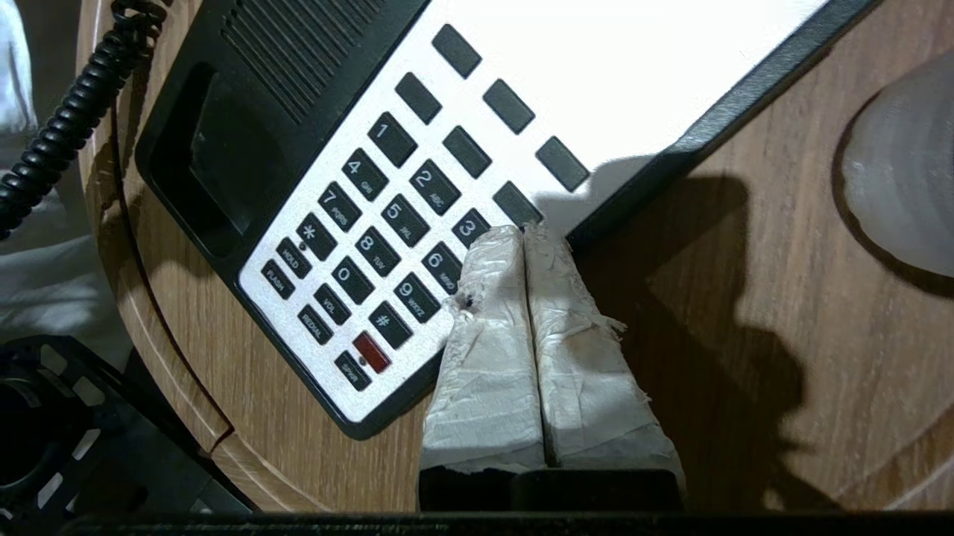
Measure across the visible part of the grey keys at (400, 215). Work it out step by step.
Physical span: about 1.5 cm
Edges: (389, 203), (421, 238)
Span in the image = sqrt((421 - 389)^2 + (238 - 203)^2) = 47 px
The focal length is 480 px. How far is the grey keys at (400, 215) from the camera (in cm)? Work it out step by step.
Depth = focal length * physical span / span in the image = 480 * 1.5 / 47 = 15.3 cm
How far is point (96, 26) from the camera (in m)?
0.225
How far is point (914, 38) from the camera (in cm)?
12.9
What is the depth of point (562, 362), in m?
0.076
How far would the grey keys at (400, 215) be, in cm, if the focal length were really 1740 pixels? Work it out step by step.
Depth = focal length * physical span / span in the image = 1740 * 1.5 / 47 = 55.5 cm
